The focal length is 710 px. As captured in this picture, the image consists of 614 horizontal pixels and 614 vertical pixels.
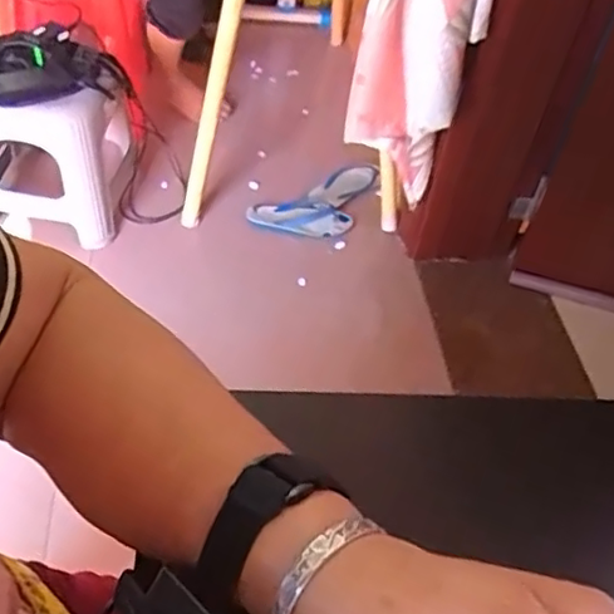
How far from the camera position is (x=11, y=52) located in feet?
4.388

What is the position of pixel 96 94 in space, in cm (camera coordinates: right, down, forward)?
(-41.6, -41.9, 138.9)

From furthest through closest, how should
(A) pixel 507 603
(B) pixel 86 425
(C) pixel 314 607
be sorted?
(B) pixel 86 425, (C) pixel 314 607, (A) pixel 507 603

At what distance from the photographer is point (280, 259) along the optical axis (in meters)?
1.589

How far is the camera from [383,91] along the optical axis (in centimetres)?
133.0

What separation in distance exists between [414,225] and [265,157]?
44.0 cm

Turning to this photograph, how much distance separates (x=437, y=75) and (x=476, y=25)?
98mm

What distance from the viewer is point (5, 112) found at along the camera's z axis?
52.09 inches

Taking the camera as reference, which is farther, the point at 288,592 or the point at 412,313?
the point at 412,313

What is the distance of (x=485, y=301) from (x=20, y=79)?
1079mm

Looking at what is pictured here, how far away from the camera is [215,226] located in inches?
64.22

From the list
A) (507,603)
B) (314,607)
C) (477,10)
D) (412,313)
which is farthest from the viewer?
(412,313)

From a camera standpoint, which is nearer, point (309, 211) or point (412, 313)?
point (412, 313)

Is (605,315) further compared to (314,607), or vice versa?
(605,315)

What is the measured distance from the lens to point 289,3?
7.684 feet

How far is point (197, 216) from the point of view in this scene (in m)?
1.589

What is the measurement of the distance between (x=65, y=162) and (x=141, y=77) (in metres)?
0.456

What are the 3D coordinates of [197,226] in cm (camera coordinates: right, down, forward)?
(-25.0, -18.5, 162.6)

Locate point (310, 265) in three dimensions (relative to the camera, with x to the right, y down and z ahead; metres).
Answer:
(0.008, -0.093, 1.592)

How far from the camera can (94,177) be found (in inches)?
55.72

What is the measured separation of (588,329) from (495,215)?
0.380 meters

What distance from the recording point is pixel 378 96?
4.405ft

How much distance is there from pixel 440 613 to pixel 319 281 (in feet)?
4.413
